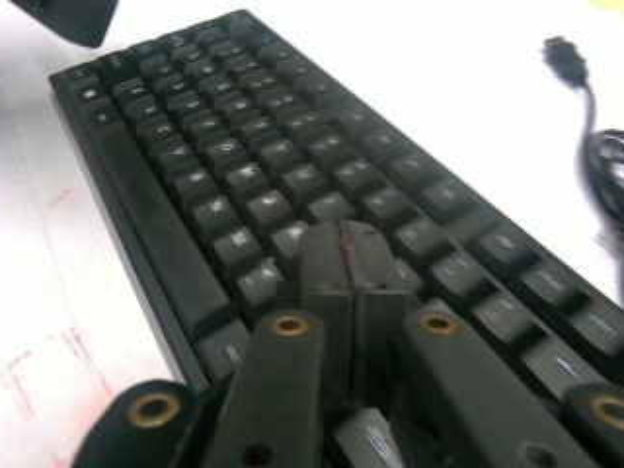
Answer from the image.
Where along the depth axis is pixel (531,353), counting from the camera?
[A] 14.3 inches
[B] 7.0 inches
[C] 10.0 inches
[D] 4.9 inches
[D]
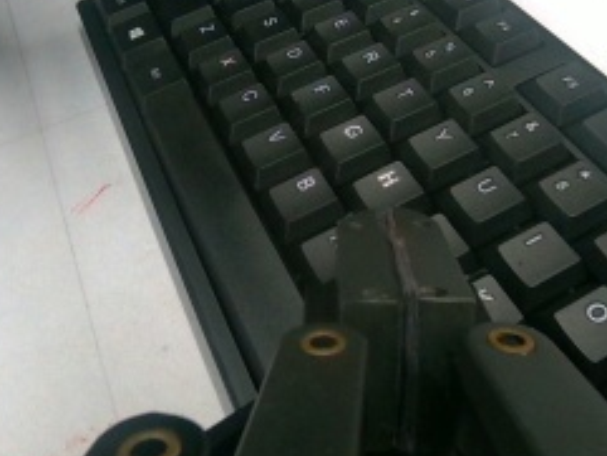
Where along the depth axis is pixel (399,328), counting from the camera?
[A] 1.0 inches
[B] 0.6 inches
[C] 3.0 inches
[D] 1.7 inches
[C]
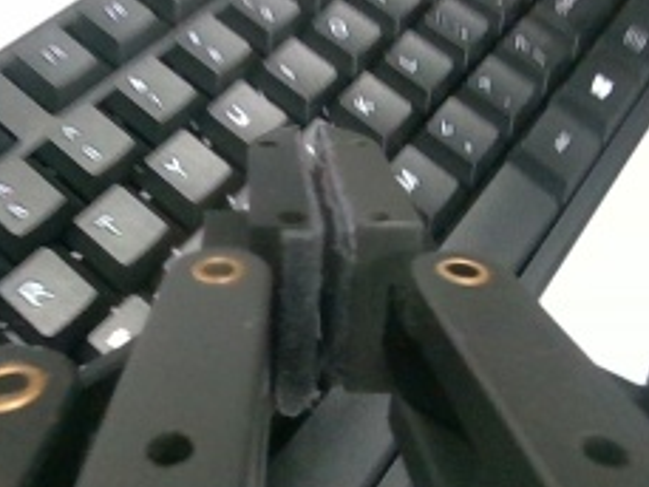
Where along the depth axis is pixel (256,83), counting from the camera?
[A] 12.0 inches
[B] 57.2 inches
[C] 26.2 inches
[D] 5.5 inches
[D]
